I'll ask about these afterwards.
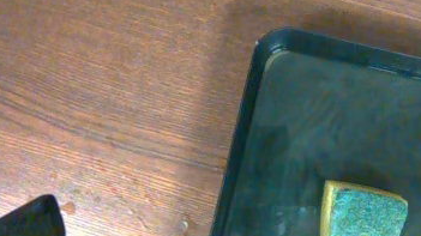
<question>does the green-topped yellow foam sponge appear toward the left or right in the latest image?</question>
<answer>right</answer>
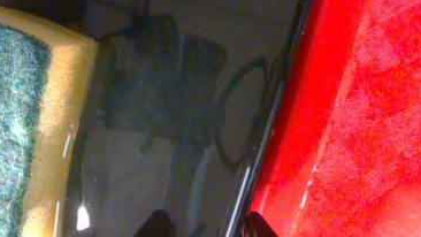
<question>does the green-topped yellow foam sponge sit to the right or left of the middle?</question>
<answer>left</answer>
